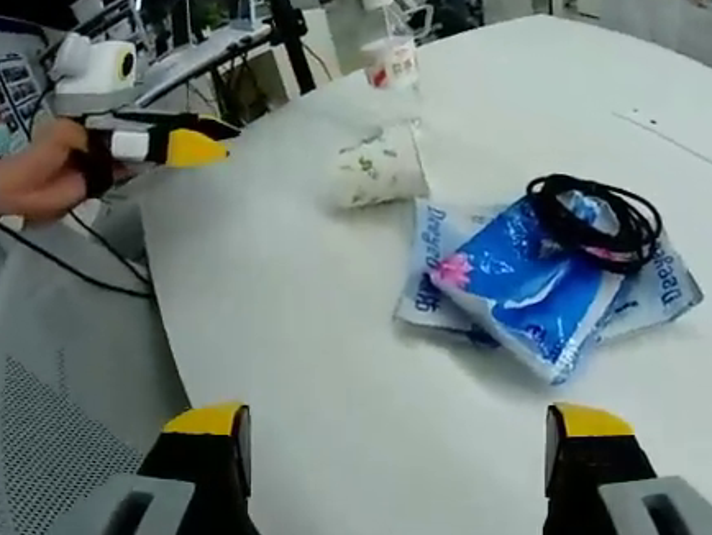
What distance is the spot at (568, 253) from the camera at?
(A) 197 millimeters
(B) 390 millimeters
(A)
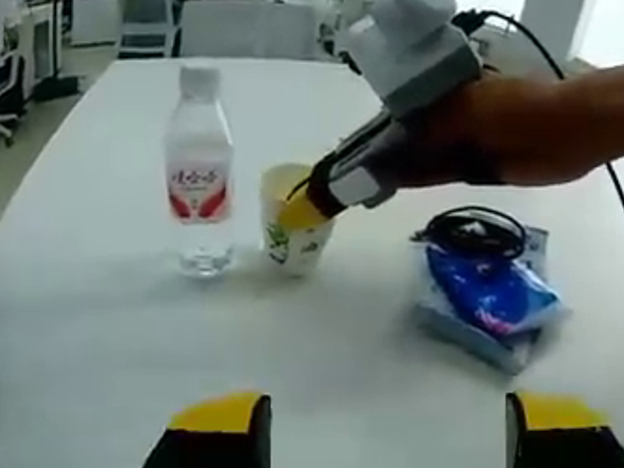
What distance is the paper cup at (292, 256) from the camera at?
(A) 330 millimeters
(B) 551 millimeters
(A)
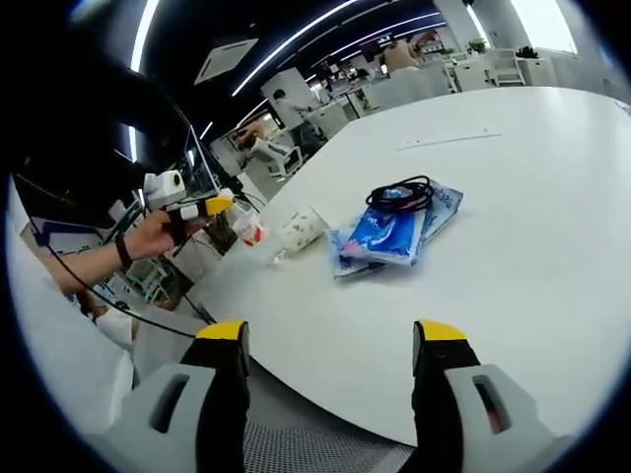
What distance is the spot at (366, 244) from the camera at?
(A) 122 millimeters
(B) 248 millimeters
(B)
